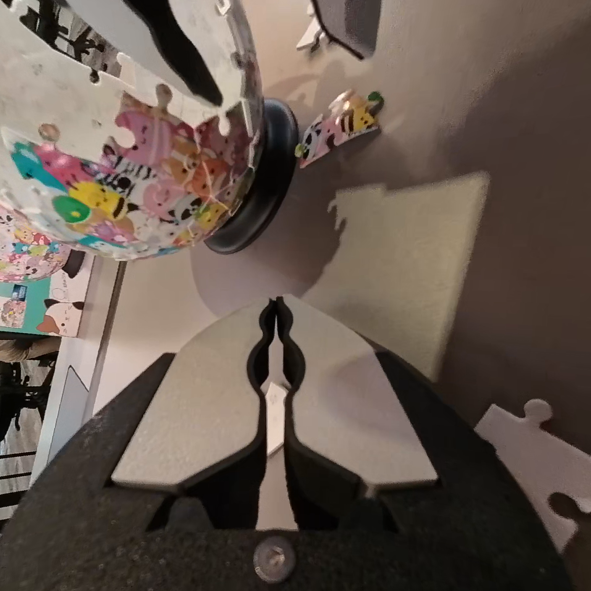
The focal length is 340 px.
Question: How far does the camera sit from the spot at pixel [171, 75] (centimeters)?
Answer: Approximately 13.1 centimeters.

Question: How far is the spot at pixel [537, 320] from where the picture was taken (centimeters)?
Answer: 9.4 centimeters or so.

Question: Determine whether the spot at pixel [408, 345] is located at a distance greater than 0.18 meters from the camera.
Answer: no

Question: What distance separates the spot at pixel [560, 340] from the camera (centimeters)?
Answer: 9.0 centimeters, roughly.

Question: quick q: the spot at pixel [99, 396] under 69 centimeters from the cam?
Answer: yes

